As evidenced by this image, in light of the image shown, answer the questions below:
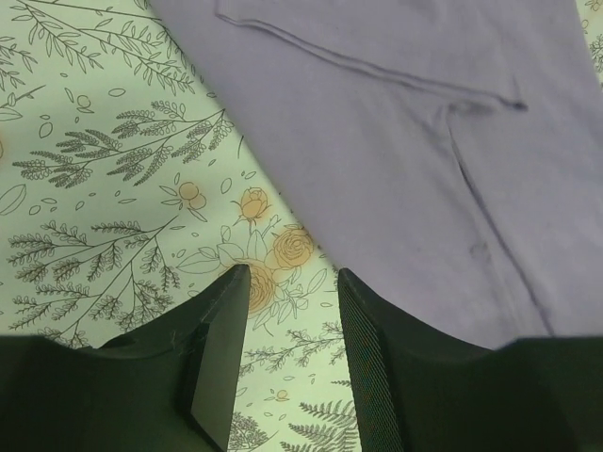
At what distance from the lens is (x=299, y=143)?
0.22 meters

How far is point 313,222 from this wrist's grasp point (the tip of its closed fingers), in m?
0.09

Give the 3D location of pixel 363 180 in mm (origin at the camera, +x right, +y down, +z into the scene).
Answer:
(44, -31, 237)

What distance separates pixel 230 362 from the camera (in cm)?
11.0

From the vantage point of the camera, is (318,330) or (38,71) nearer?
(38,71)

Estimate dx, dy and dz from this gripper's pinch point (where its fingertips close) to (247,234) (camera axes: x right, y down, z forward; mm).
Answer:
(-27, -15, 77)

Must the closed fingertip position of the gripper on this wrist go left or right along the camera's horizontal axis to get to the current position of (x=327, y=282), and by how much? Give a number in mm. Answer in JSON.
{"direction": "right", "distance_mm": 24}

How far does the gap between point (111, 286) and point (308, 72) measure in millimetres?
166

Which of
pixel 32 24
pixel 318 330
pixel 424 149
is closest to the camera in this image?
pixel 32 24

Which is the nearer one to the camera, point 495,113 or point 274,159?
point 274,159

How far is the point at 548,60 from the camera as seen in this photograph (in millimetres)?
247

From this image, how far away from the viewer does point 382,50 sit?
0.21m

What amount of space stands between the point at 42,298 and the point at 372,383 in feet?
0.66

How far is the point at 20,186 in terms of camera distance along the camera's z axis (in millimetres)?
185

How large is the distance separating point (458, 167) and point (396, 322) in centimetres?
19.8

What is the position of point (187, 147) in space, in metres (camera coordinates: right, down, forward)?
(-0.058, -0.045, 0.201)

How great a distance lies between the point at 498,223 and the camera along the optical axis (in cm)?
27.6

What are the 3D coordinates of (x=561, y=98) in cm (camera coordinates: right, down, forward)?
(18.9, -9.3, 25.9)

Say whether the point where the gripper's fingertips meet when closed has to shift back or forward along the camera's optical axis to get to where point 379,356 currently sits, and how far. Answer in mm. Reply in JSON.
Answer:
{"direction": "back", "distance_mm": 74}

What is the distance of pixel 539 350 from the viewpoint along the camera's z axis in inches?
1.30

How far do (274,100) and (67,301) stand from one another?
0.16m

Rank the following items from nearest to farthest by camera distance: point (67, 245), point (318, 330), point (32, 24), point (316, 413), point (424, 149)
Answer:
point (32, 24) → point (67, 245) → point (424, 149) → point (318, 330) → point (316, 413)

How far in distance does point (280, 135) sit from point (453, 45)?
0.12 meters

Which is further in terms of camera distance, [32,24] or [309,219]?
[309,219]

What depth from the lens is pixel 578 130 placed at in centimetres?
27.1

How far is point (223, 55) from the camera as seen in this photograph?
192 mm

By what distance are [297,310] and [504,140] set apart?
0.19 metres
